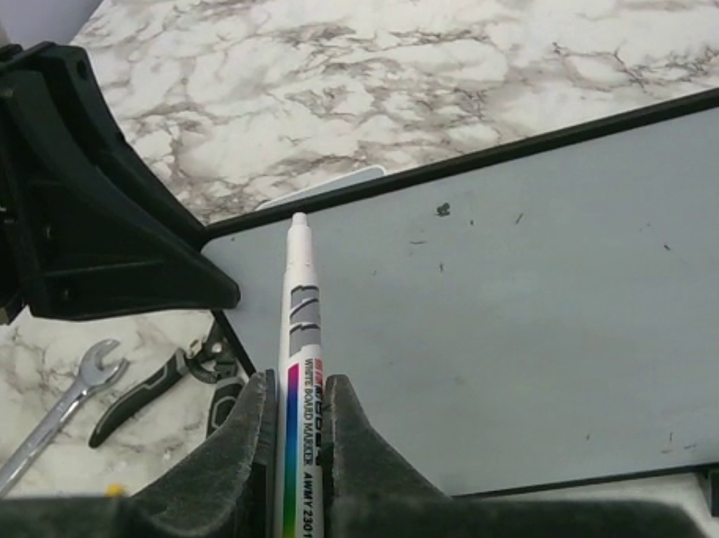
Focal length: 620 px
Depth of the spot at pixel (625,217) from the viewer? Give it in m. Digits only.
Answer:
0.247
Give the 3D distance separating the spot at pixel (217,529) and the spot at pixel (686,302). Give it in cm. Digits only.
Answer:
26.1
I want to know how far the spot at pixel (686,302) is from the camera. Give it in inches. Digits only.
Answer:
10.6
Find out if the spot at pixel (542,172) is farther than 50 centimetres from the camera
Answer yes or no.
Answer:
no
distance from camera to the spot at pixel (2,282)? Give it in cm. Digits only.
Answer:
24.3
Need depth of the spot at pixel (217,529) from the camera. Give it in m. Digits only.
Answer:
0.058
